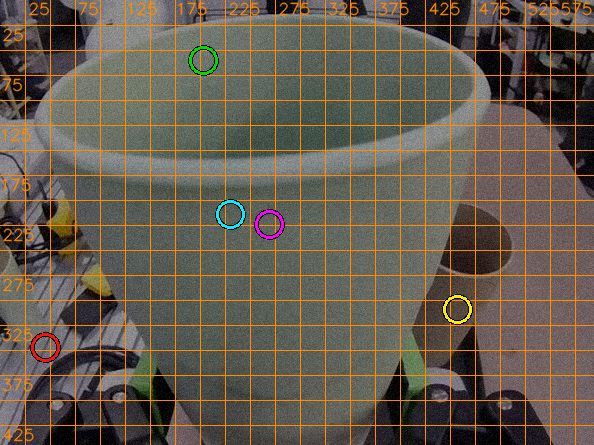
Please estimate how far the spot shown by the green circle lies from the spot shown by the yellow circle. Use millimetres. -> It's about 291 millimeters.
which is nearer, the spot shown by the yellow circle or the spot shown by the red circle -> The spot shown by the yellow circle is closest.
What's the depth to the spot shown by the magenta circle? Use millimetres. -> I'd estimate 54 millimeters.
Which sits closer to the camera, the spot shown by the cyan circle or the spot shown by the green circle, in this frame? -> The spot shown by the cyan circle is closer to the camera.
